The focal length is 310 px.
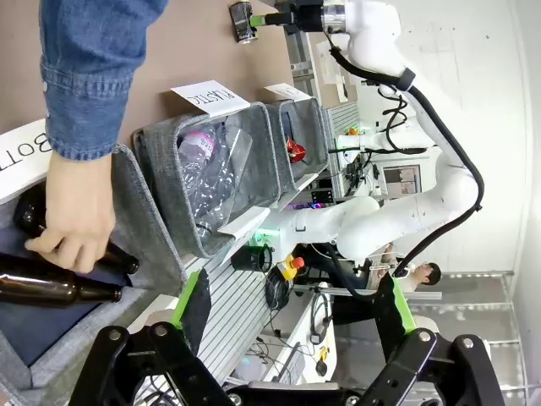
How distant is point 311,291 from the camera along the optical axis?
127.1cm

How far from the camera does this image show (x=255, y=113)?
626 millimetres

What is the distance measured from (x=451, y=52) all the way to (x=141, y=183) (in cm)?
333.6

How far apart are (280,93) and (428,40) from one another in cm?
281.7

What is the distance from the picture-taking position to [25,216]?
263 mm

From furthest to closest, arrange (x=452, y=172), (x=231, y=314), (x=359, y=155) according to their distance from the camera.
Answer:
1. (x=359, y=155)
2. (x=231, y=314)
3. (x=452, y=172)

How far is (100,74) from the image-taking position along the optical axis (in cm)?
18.5

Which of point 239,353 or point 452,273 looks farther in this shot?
point 452,273

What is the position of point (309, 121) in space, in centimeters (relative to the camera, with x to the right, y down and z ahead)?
(12.4, -27.2, 93.6)

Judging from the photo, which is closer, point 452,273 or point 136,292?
point 136,292

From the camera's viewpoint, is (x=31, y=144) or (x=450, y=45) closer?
(x=31, y=144)

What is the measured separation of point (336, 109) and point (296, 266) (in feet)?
4.249

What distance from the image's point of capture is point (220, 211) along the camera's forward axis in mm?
628

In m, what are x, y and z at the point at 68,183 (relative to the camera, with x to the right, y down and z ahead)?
(-0.178, -0.022, 0.230)

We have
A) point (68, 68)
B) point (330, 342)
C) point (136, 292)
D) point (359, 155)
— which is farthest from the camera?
point (359, 155)

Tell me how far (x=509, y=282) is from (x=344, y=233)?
3448mm

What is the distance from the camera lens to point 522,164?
8.160 feet

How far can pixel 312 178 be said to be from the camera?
830 millimetres

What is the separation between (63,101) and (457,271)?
401.5 cm

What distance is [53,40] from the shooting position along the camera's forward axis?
0.494 ft

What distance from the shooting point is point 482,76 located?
242.3 cm

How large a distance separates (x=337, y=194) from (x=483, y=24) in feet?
8.243

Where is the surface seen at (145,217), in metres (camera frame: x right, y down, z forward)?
(-0.164, 0.013, 0.382)
